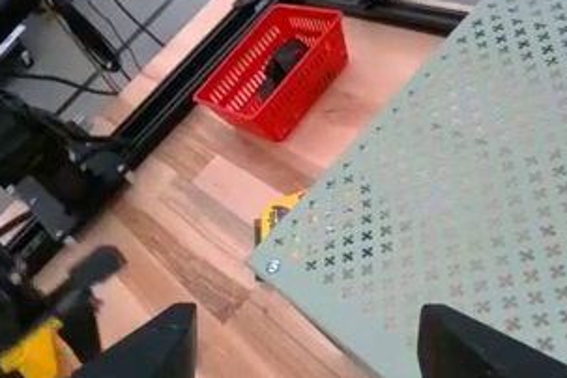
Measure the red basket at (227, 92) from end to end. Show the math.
Actual span ≈ 15.8 cm
Opposite edges: (233, 124), (327, 10)
Span in pixels = √((327 − 233)² + (124 − 10)²) = 148 px
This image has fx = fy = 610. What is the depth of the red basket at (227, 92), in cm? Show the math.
Distance = focal length × actual span / span in pixels = 610 × 15.8 / 148 = 65.1 cm
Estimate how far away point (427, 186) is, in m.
0.339
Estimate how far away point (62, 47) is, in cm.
340.0
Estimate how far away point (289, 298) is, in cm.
34.7
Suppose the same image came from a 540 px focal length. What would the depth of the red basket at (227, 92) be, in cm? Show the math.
Distance = focal length × actual span / span in pixels = 540 × 15.8 / 148 = 57.6 cm
